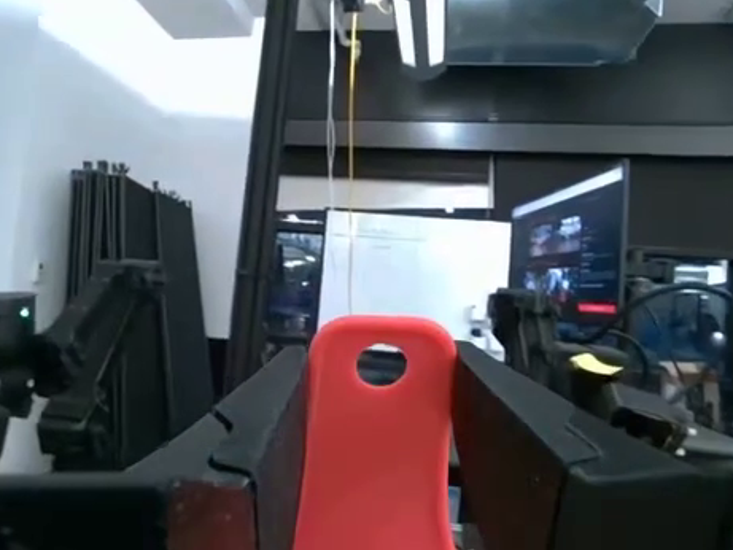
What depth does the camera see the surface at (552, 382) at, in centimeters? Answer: 46.4
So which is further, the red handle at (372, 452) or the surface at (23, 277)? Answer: surface at (23, 277)
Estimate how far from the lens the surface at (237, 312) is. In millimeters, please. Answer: 649
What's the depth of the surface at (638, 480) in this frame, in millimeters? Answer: 51
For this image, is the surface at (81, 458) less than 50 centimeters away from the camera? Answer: Nope.
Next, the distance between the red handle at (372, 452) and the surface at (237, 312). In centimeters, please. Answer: 56.8
